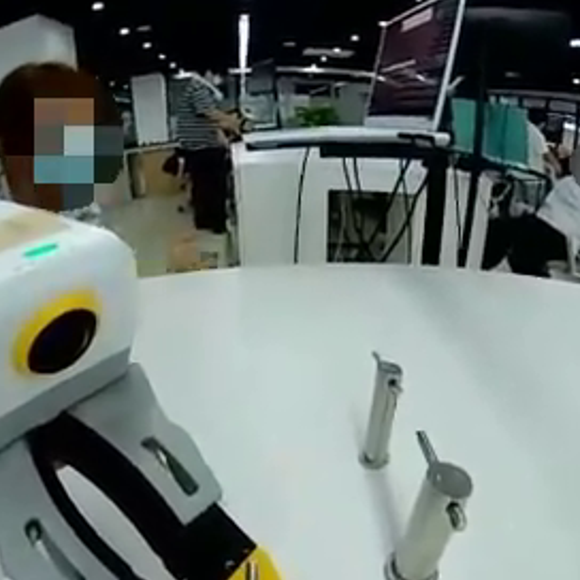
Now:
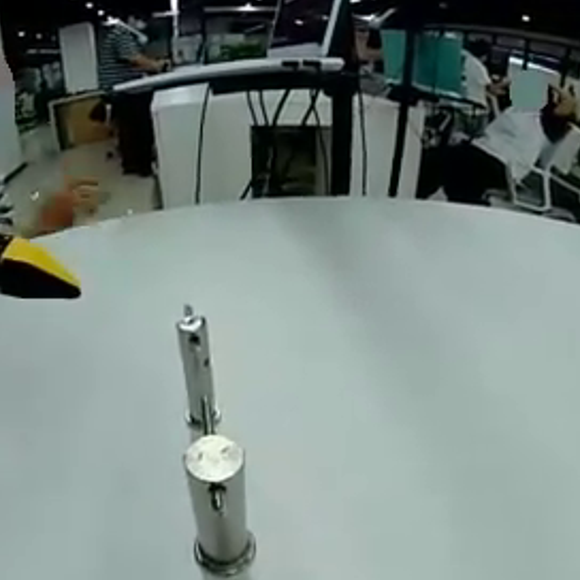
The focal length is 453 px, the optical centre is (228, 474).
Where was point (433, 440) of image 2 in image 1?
[561, 491]
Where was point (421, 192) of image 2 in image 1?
[486, 262]
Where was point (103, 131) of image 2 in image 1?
[175, 184]
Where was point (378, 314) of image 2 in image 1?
[500, 380]
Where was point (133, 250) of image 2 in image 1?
[265, 299]
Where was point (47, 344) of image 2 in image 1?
[199, 377]
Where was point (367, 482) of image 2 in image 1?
[516, 524]
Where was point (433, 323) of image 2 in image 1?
[545, 390]
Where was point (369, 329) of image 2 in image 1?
[496, 393]
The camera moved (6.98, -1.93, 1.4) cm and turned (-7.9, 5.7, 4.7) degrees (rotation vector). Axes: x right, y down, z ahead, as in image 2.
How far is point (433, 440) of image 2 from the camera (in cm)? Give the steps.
In image 1: (561, 491)
Lens distortion: too large to triangulate
Estimated depth ≈ 23.0 cm
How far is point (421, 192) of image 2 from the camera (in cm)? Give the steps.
In image 1: (486, 262)
Lens distortion: too large to triangulate
Estimated depth ≈ 179.1 cm
